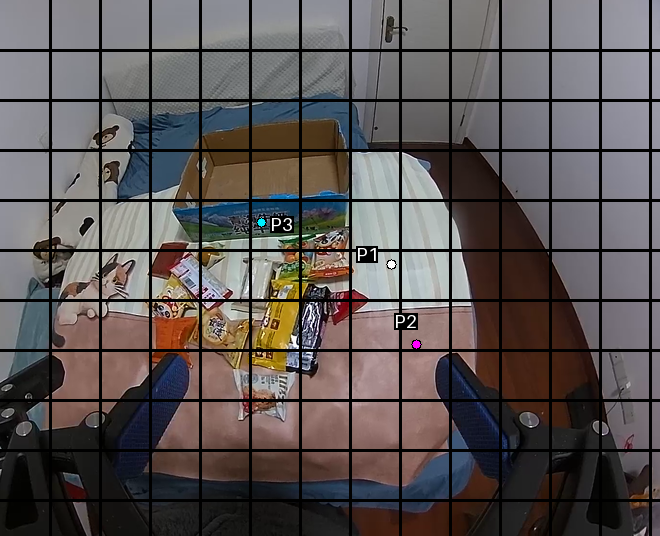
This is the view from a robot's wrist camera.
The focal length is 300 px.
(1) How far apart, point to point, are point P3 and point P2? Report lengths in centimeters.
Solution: 35.4
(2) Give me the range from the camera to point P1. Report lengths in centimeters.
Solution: 55.2
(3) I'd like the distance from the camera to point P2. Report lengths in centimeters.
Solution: 48.0
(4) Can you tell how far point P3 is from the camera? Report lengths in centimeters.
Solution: 54.7
